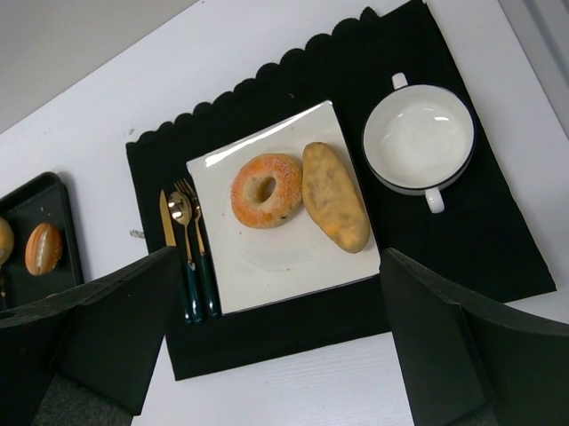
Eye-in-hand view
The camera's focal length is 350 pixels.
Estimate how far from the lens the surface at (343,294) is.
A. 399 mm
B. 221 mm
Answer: A
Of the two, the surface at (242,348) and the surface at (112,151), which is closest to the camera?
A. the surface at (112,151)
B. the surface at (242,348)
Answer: B
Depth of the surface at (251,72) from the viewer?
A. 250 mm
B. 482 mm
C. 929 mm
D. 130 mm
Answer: B
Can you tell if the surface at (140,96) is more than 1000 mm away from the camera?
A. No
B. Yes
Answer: A
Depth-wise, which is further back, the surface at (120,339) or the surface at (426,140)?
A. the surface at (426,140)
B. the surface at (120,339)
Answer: A
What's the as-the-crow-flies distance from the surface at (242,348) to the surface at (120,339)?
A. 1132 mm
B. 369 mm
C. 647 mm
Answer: B
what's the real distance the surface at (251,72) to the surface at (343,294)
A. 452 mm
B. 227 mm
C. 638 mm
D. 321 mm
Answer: D
